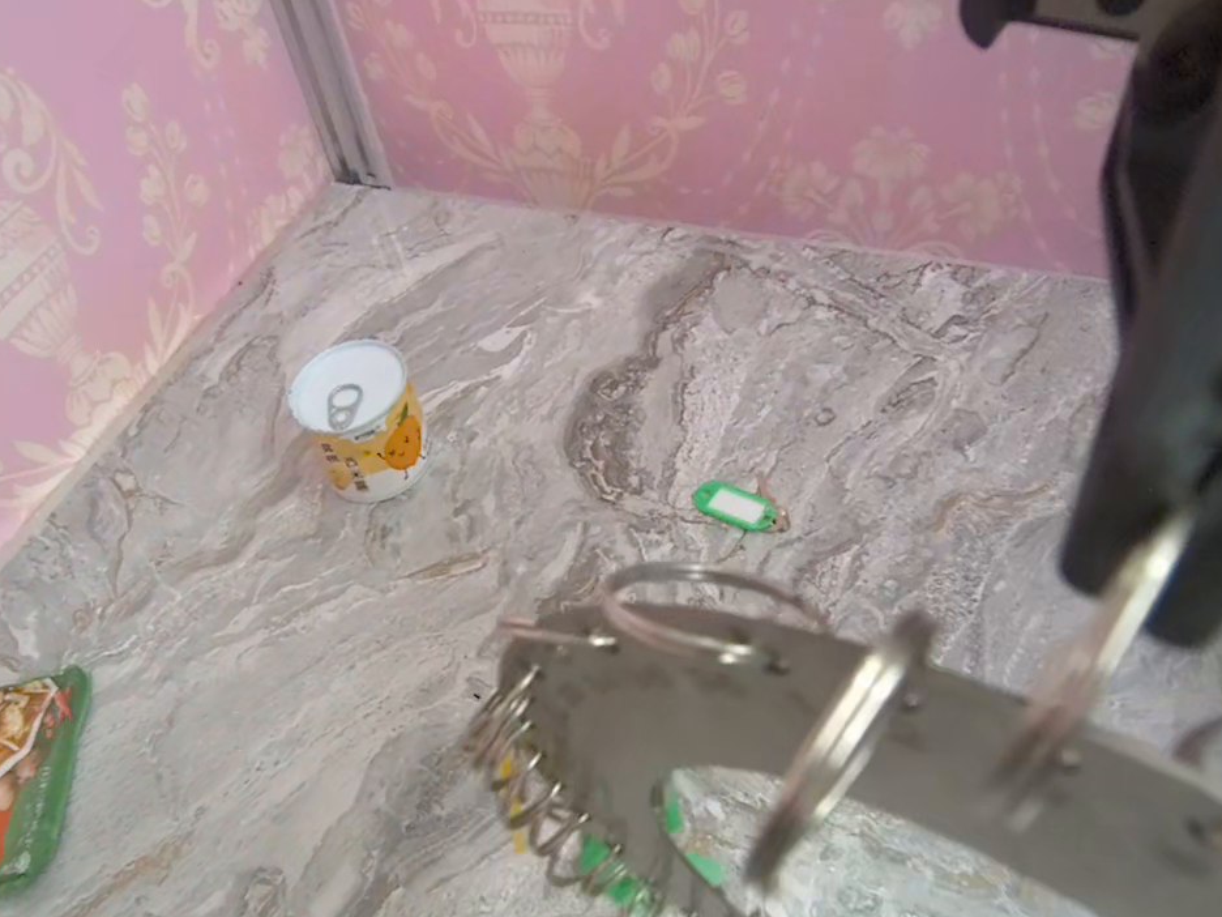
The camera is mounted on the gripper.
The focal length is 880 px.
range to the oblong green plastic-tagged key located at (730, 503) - 0.511m.
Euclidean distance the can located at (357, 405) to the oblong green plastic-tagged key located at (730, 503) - 0.229m.
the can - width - 0.064m.
